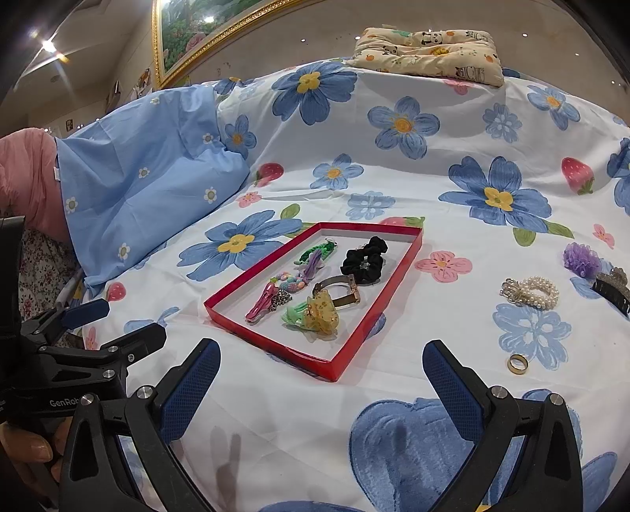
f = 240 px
Question: Depth-wise, which is further back, the point at (221, 267) or the black scrunchie @ (364, 254)?
Answer: the point at (221, 267)

Question: What's the depth of the point at (209, 270) in this frame (centimeters)?
Answer: 42.8 centimeters

Question: Tell me which of the red tray @ (354, 347) and the point at (388, 243) sits nearer to the lens.
Answer: the red tray @ (354, 347)

Question: Could you estimate how far the point at (195, 340) is from the camera (centimeters)?
Answer: 22.2 centimeters

Question: Find the depth of the point at (473, 123). Use centimeters.
Answer: 42.8 centimeters

Question: Depth to the point at (396, 88), please. Use centimeters.
Answer: 46.2 centimeters

Question: What's the distance to the point at (324, 194) from the camera position (centimeters)?
Answer: 58.7 centimeters

